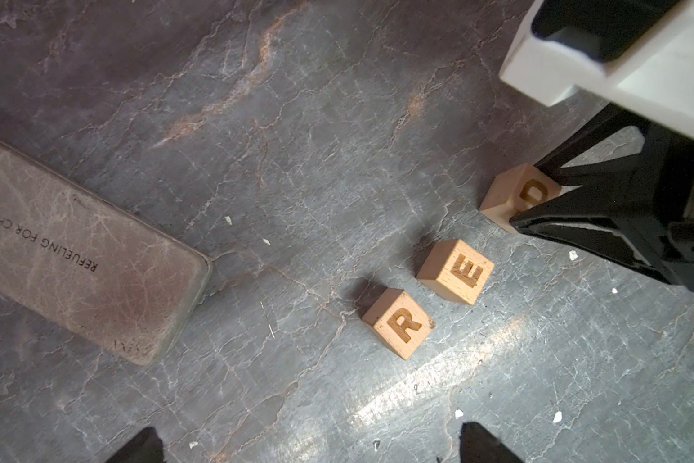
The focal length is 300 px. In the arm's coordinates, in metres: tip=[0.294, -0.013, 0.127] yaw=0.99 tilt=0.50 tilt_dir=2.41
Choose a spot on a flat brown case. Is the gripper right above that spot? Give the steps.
Flat brown case: pixel (41, 239)
Spot straight below the gripper: (297, 349)
Error right in the image ≈ -0.141 m
Error up in the image ≈ 0.068 m
Image right, in the arm's axes = (cos(yaw), sin(yaw)) = (cos(0.99), sin(0.99)) = (0.549, 0.836)
Image up, in the arm's axes = (-sin(yaw), cos(yaw)) = (-0.836, 0.549)
Move = error right * image right + error up * image up = -0.141 * (0.549, 0.836) + 0.068 * (-0.836, 0.549) = (-0.134, -0.081) m
New position = tip + move = (0.294, -0.013) + (-0.134, -0.081) = (0.160, -0.094) m
Length of the move = sqrt((-0.134)^2 + (-0.081)^2) = 0.157 m
Lined up (within 0.02 m)? 0.157 >= 0.02, so no
